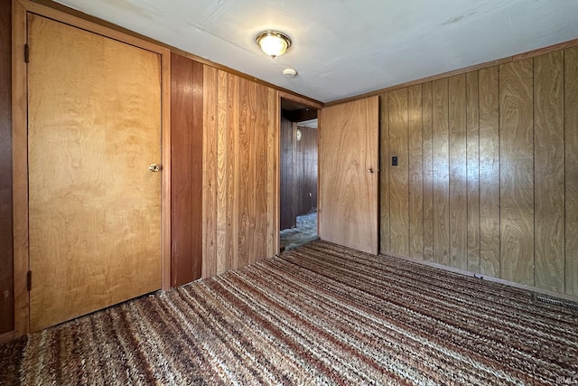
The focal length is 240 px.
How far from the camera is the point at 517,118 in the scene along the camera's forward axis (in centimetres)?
219

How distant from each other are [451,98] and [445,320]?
218 centimetres

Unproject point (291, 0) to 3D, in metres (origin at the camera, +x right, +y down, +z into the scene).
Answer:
(0.01, -1.20, 1.49)

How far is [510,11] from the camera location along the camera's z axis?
158 centimetres

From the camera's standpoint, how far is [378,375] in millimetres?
1213

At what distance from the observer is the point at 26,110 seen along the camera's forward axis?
57.3 inches

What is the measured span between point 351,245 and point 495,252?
1.55 meters

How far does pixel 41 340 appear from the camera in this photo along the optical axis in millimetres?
1465

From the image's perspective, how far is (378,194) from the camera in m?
3.17

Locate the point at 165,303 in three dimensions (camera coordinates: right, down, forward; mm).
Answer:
(-990, 885, 1910)

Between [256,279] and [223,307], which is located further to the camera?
[256,279]

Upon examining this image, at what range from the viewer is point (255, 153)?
274cm

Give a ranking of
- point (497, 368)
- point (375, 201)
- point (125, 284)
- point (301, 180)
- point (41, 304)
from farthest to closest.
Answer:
point (301, 180), point (375, 201), point (125, 284), point (41, 304), point (497, 368)

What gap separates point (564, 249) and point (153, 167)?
3.54m

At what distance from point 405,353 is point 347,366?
37 centimetres

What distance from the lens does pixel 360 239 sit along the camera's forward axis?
3.29 meters

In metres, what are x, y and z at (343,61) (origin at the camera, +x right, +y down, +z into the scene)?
(0.53, -1.28, 2.30)

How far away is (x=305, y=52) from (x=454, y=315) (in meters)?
2.45

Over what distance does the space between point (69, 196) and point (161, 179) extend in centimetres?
60

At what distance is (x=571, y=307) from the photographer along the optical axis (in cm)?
187

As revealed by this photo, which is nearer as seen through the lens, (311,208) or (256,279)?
(256,279)

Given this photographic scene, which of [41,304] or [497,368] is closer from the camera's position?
[497,368]

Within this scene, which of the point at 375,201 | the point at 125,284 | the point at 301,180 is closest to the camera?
the point at 125,284
